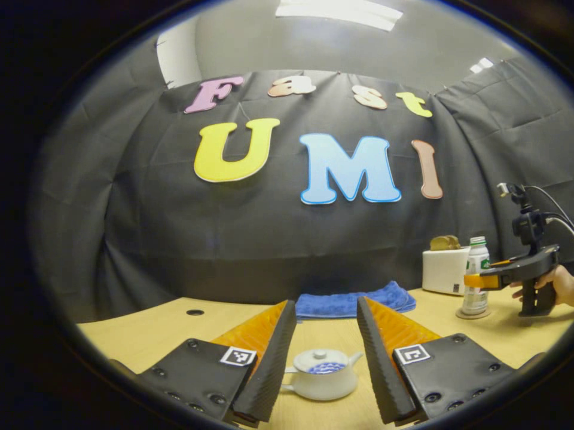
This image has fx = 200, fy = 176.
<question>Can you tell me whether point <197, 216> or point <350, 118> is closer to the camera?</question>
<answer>point <197, 216></answer>
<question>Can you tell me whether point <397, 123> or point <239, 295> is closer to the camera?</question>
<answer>point <239, 295></answer>
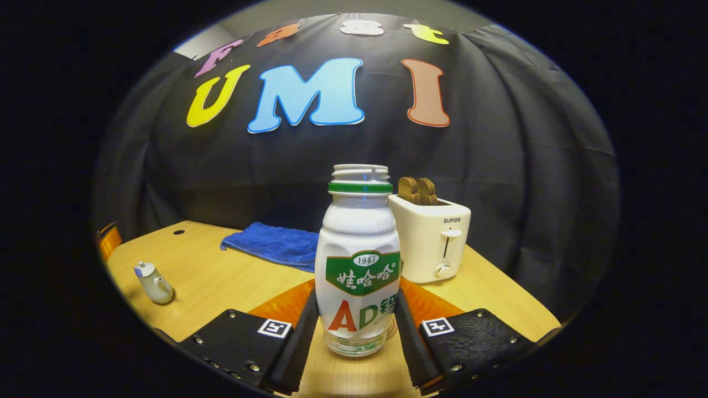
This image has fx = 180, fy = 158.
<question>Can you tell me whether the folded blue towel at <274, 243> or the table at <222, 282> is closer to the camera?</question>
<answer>the table</answer>
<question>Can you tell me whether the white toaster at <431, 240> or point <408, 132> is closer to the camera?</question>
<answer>the white toaster at <431, 240></answer>
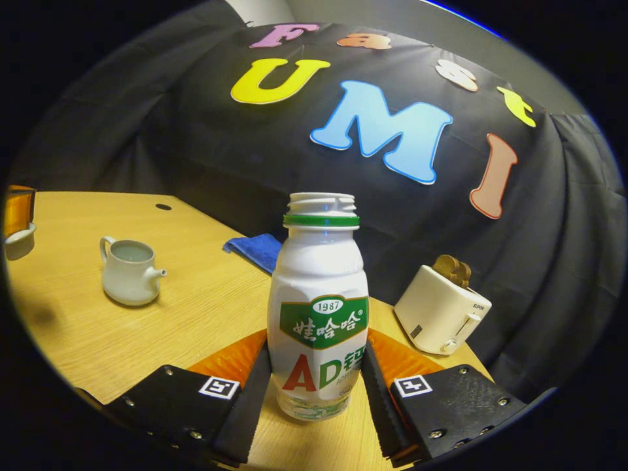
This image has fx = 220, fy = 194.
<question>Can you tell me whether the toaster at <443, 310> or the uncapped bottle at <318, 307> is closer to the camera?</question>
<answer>the uncapped bottle</answer>
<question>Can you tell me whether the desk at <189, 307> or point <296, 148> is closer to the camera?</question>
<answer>the desk at <189, 307></answer>
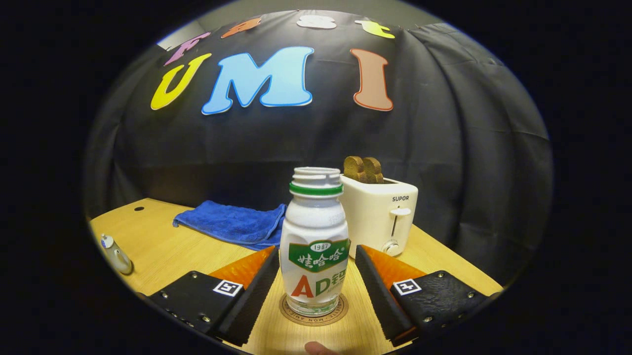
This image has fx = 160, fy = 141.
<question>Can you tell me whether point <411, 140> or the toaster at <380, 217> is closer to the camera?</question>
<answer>the toaster at <380, 217></answer>
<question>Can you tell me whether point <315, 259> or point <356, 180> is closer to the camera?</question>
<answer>point <315, 259></answer>
